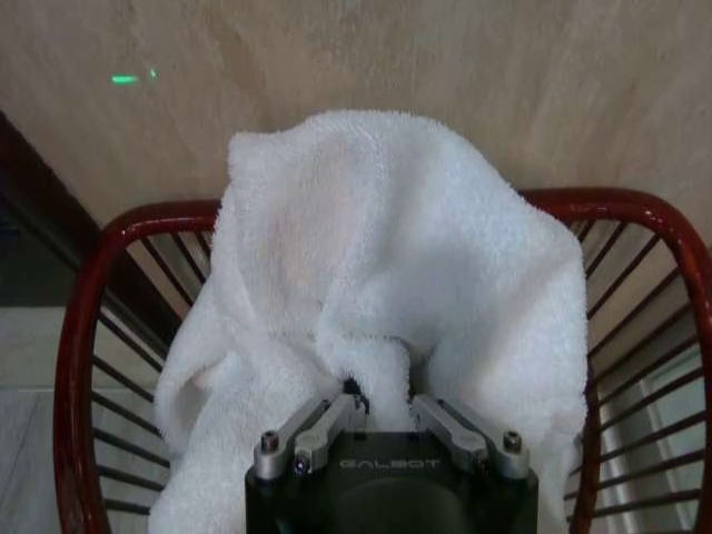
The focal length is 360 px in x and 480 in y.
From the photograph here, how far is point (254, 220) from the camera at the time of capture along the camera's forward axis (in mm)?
183

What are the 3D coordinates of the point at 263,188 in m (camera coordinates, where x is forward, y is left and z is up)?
(0.179, 0.048, 0.031)

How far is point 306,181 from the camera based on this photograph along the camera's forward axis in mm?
177

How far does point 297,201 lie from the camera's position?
181mm

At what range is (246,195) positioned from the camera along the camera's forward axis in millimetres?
183

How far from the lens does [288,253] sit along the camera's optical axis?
190mm

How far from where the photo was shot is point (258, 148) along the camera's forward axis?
18.1 centimetres

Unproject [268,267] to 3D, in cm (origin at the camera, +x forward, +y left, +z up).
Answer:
(18.9, 4.7, 0.2)

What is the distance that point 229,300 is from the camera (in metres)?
0.199

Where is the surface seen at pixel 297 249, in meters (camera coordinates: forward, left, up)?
(0.190, 0.032, 0.009)

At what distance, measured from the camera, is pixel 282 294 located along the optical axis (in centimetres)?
19.6

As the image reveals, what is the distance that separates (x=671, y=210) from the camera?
25.3cm
